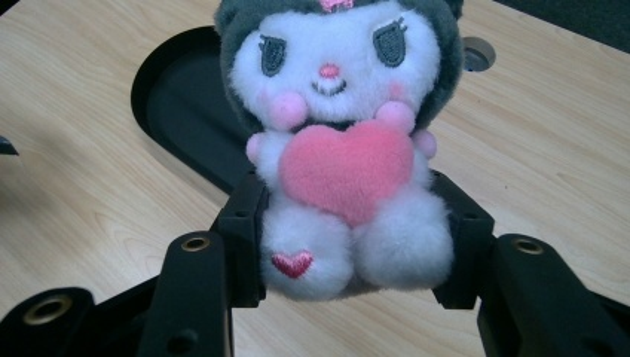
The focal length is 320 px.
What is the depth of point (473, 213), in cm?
7.7
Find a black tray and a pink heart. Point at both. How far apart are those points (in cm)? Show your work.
Black tray: at (184, 115), depth ≈ 35.3 cm
Pink heart: at (346, 167), depth ≈ 7.6 cm
Offset across the image ≈ 16.3 cm
Depth offset = 35.3 - 7.6 = 27.7 cm
Distance = √(offset across the image² + depth offset²) = √(16.3² + 27.7²) = 32.1 cm
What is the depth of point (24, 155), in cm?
35.3
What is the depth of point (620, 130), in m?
0.319
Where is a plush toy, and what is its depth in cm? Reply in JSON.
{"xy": [342, 67], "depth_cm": 8.4}
